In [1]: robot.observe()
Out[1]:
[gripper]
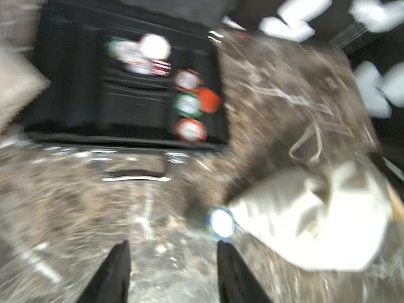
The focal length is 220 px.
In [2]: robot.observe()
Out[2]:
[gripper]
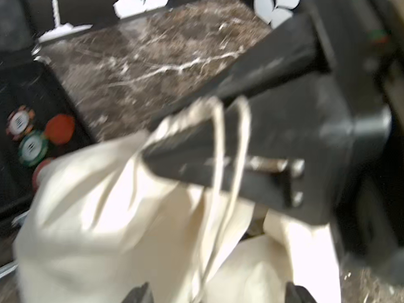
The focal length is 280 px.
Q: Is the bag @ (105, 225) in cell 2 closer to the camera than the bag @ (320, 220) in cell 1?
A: Yes.
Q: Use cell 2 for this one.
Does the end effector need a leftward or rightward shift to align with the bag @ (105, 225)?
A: left
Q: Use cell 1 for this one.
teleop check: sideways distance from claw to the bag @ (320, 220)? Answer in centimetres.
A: right by 19.0
